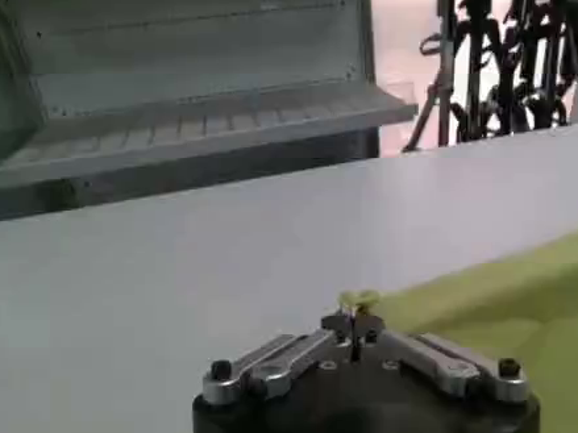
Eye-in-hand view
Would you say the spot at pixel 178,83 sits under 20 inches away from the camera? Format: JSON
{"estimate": false}
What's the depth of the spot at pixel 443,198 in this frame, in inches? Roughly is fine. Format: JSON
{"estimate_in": 17}
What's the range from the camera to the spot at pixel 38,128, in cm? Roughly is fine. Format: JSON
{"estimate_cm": 115}
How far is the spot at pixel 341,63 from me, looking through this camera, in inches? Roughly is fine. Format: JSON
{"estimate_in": 50}
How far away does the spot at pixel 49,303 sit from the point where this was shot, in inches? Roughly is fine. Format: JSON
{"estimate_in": 14}
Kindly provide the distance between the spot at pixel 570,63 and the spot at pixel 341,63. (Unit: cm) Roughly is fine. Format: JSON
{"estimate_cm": 71}
